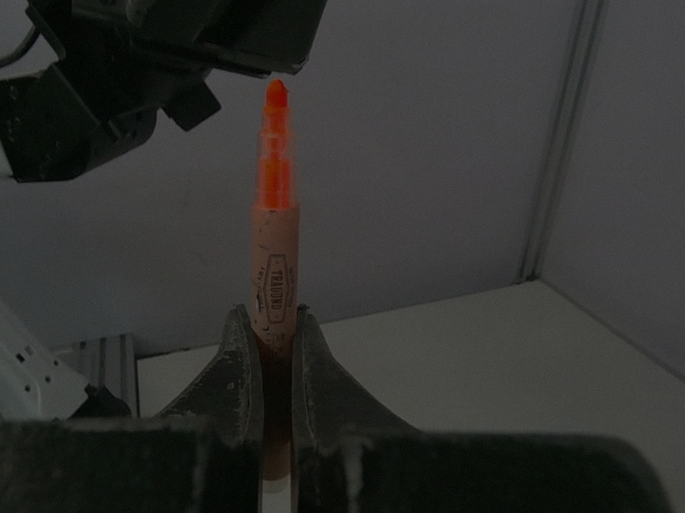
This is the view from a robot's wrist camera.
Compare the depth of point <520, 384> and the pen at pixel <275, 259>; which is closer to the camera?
the pen at pixel <275, 259>
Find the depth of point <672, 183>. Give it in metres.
It's 0.728 meters away.
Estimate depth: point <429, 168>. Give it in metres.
Its depth is about 0.825 meters.
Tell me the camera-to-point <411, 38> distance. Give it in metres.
Depth: 0.715 meters.
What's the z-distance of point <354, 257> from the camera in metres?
Looks like 0.850 meters.
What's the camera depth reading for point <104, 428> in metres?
I'd say 0.033 meters.
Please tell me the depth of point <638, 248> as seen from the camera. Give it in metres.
Point <638, 248> sits about 0.788 meters away.
